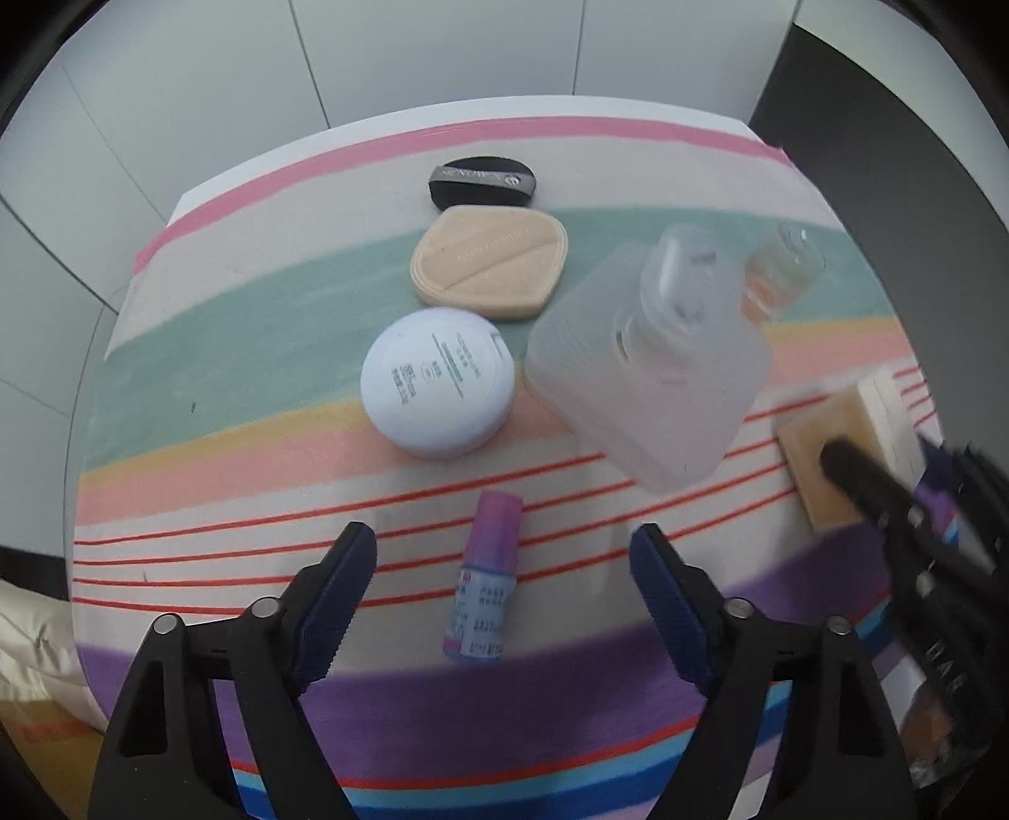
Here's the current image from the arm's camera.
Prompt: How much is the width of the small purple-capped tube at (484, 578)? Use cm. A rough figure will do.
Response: To grasp the small purple-capped tube at (484, 578), the gripper must open about 2cm.

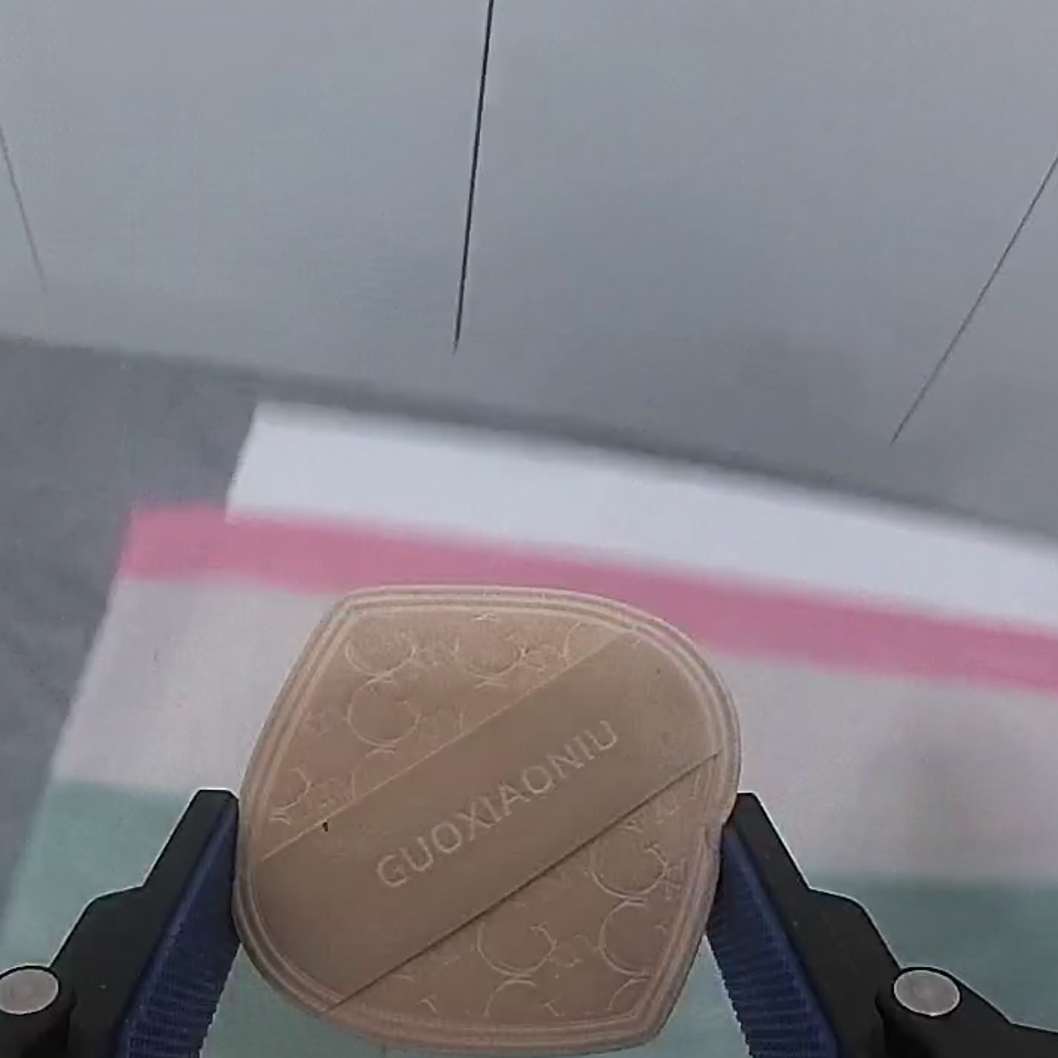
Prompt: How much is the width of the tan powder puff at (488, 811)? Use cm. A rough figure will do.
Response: To grasp the tan powder puff at (488, 811), the gripper must open about 6cm.

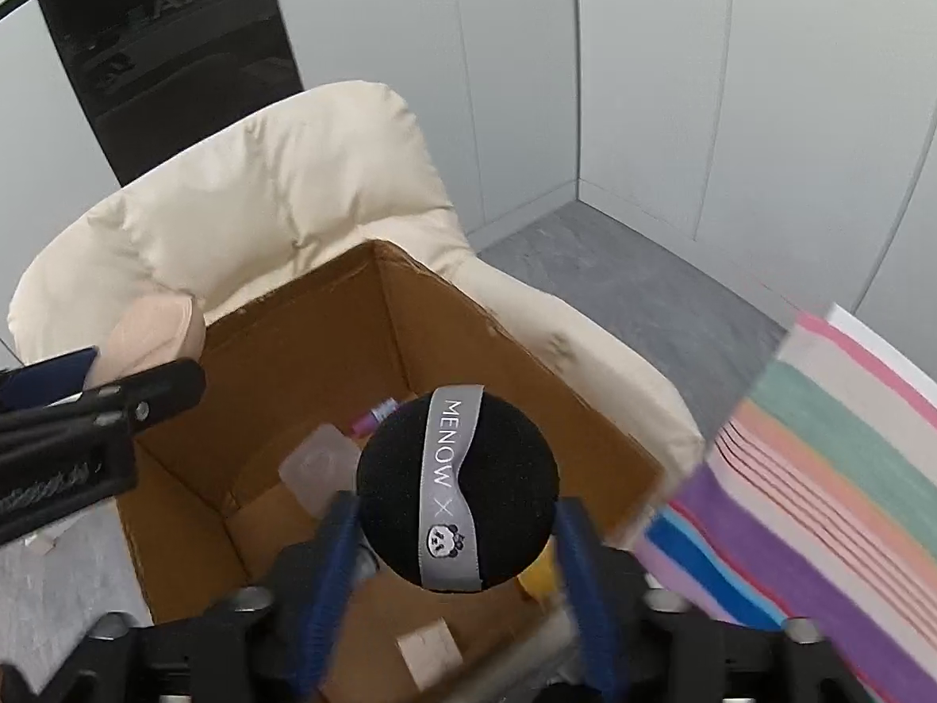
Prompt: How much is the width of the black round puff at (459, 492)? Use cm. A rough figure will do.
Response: To grasp the black round puff at (459, 492), the gripper must open about 5cm.

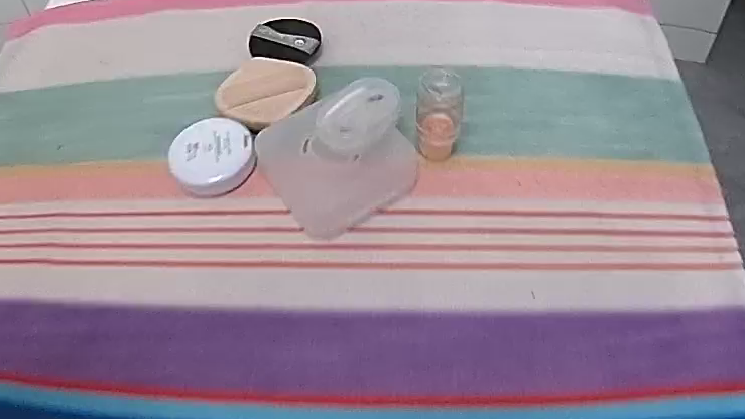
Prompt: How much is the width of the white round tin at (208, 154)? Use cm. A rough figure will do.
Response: To grasp the white round tin at (208, 154), the gripper must open about 6cm.

